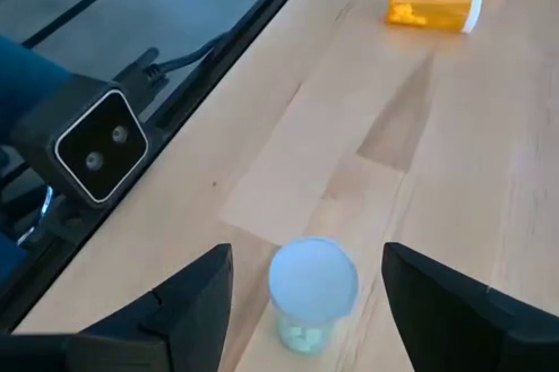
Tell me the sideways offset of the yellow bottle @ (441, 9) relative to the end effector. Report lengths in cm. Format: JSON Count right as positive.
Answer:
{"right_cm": 10.7}
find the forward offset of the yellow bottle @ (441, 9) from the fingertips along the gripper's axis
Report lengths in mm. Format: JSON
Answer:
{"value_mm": 199}
